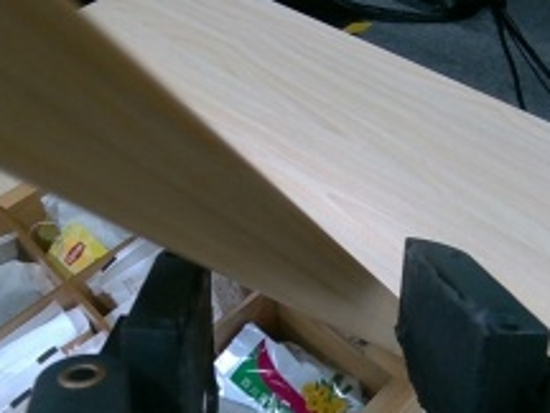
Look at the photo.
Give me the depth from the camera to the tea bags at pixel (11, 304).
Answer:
about 261 mm
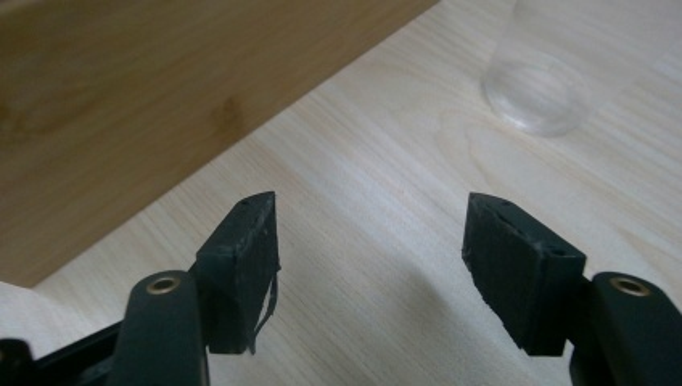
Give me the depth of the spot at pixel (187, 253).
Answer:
about 119 mm
